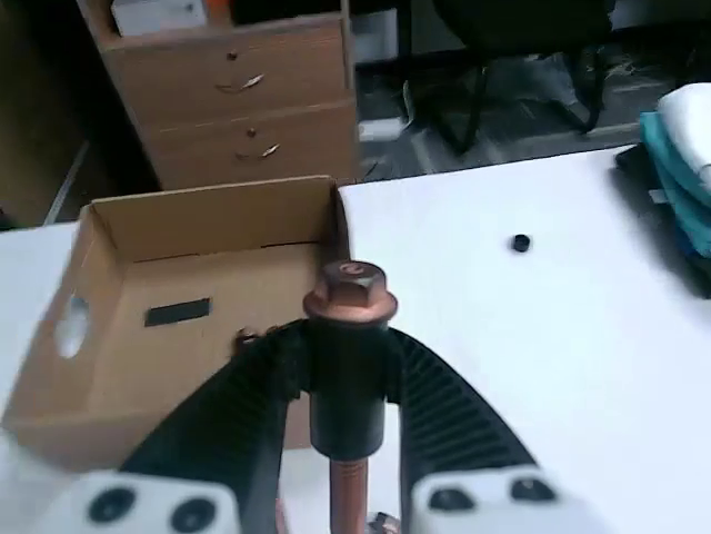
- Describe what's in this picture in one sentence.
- A gripper holds a copper-colored bolt with a black sleeve around it over a white table, with an open cardboard box on the left, folded cloth on the right, and wooden drawers and a chair behind.
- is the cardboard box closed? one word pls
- No
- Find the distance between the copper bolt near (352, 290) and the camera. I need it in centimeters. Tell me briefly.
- Approximately 12.0 cm.
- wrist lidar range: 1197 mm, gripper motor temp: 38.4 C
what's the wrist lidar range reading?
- 1197 mm
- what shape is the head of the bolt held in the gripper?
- hexagonal, with a round flange
